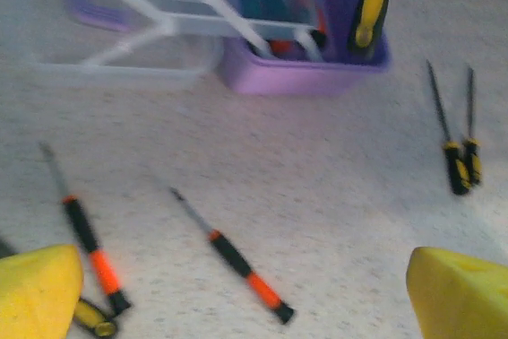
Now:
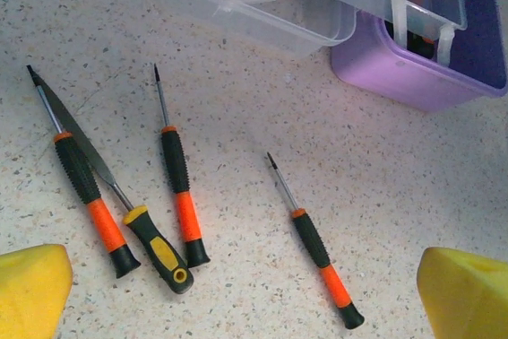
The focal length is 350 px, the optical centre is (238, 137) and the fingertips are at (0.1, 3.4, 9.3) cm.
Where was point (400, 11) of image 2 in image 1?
[245, 29]
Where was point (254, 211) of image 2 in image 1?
[170, 245]
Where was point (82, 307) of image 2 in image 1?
out of view
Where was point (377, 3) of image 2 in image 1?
[223, 28]
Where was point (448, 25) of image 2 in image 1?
[299, 29]
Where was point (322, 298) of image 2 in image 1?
[254, 303]
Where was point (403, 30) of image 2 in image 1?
[260, 42]
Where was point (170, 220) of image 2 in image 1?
[91, 279]
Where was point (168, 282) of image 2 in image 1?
[97, 336]
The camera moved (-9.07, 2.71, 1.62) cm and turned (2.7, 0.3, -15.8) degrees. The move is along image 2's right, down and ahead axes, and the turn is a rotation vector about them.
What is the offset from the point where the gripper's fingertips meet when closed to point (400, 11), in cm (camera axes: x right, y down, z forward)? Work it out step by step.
In image 1: (245, 29)
Lens distortion: small
Corrected for the turn = (245, 29) rotated by (-2.7, -0.3, 15.8) degrees = (270, 52)
Disparity in x = 270 − 400 = -130 px
Pixels from centre = 270 − 238 = 32 px
Depth = (focal length × move right − pixels from centre × move ahead) ÷ disparity = (350 × (-9.07) − 32 × 1.62) ÷ (-130) = (-3174.5 − 51.84) ÷ (-130) = -3226.34 ÷ (-130) = 24.8 cm
Right of the camera = (x − centre x) × depth ÷ focal length = (400 − 238) × 24.8 ÷ 350 = 11.5 cm
Down from the camera = (y − centre y) × depth ÷ focal length = (11 − 137) × 24.8 ÷ 350 = -8.9 cm
From the fingertips = (right, down, depth) − fingertips = (11.5, -8.9, 24.8) − (0.1, 3.4, 9.3) = (11.4, -12.3, 15.5) cm
Is that point where the fingertips would close? no
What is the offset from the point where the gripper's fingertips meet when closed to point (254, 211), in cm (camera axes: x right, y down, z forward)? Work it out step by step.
In image 1: (170, 245)
Lens distortion: small
Corrected for the turn = (170, 245) rotated by (-2.7, -0.3, 15.8) degrees = (138, 240)
Disparity in x = 138 − 254 = -116 px
Pixels from centre = 138 − 238 = -100 px
Depth = (focal length × move right − pixels from centre × move ahead) ÷ disparity = (350 × (-9.07) − (-100) × 1.62) ÷ (-116) = (-3174.5 − (-162)) ÷ (-116) = -3012.5 ÷ (-116) = 26.0 cm
Right of the camera = (x − centre x) × depth ÷ focal length = (254 − 238) × 26.0 ÷ 350 = 1.2 cm
Down from the camera = (y − centre y) × depth ÷ focal length = (211 − 137) × 26.0 ÷ 350 = 5.5 cm
From the fingertips = (right, down, depth) − fingertips = (1.2, 5.5, 26.0) − (0.1, 3.4, 9.3) = (1.1, 2.1, 16.7) cm
Is that point where the fingertips would close? no
